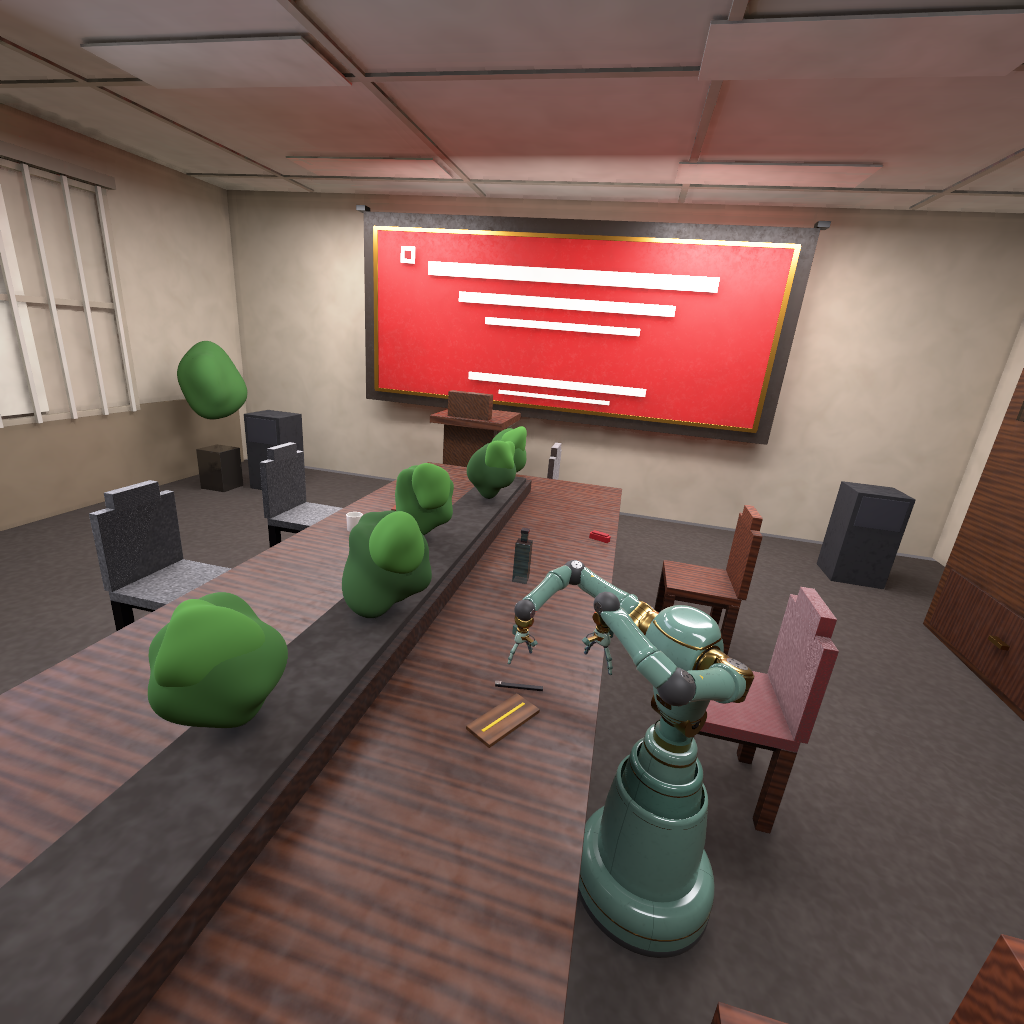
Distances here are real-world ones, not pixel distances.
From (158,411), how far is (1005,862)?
724.1cm

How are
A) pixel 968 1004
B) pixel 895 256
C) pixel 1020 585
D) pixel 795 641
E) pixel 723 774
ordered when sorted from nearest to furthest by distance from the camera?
pixel 968 1004, pixel 795 641, pixel 723 774, pixel 1020 585, pixel 895 256

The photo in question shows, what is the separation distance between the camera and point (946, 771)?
2.528 metres

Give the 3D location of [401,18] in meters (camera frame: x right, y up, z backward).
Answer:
(-0.523, 2.336, -2.398)

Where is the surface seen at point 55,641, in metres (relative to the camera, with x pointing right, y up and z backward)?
(-2.643, -0.750, -2.933)

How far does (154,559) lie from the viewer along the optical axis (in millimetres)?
2800

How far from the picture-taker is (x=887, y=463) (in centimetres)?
526.7

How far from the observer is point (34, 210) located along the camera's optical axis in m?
4.094

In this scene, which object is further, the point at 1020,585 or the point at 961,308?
the point at 961,308

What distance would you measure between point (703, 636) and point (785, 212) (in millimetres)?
5125

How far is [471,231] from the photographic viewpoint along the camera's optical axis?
5.118 metres

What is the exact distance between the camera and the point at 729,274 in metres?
4.725

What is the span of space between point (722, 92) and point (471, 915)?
12.609 ft

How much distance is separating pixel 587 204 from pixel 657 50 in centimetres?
284.8

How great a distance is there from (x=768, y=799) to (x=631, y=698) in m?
0.886

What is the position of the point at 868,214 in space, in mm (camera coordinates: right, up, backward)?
(3299, 2753, -4689)

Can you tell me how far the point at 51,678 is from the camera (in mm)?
1555

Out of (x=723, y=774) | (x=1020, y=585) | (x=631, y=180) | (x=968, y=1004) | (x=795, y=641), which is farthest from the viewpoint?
(x=631, y=180)

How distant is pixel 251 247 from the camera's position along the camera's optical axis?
614.3 centimetres

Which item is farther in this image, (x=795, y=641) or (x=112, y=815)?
(x=795, y=641)

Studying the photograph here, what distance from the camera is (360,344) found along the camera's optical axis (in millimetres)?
6194

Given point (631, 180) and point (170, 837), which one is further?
point (631, 180)

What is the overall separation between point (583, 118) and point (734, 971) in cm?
438.1
